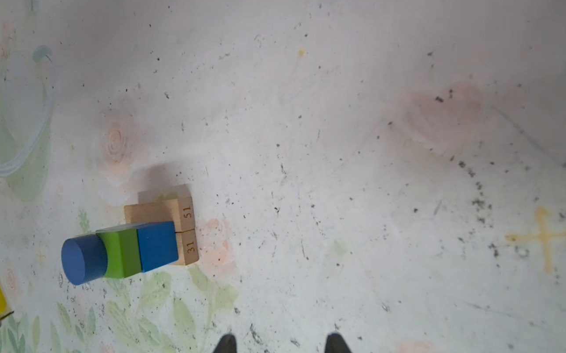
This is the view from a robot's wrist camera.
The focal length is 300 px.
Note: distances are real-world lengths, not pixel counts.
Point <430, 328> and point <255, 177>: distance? 13.2 cm
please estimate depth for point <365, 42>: 16.3 cm
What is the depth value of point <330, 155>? 17.7 cm
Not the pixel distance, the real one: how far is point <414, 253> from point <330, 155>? 6.8 cm
